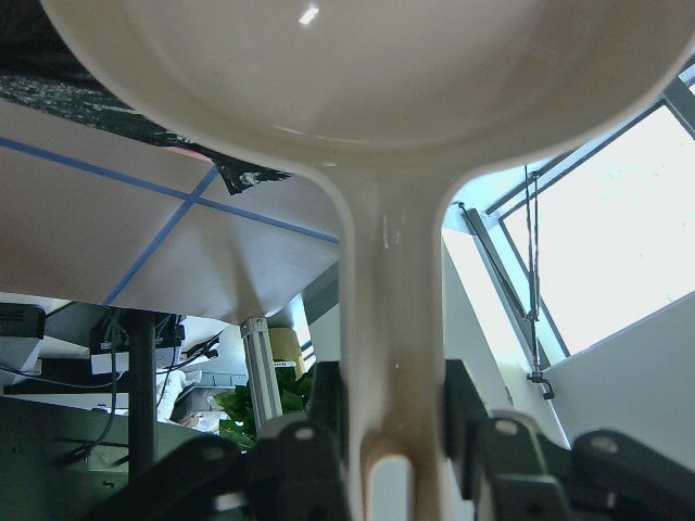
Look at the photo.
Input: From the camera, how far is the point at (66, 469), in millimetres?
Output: 670 millimetres, roughly.
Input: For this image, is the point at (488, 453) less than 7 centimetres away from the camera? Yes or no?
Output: No.
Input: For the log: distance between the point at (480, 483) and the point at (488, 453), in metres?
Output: Approximately 0.006 metres.
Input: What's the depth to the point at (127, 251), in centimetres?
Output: Close to 57.9 centimetres.
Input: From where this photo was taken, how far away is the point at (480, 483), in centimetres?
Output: Depth: 10.1 centimetres.
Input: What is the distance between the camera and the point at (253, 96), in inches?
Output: Looks like 8.0 inches.
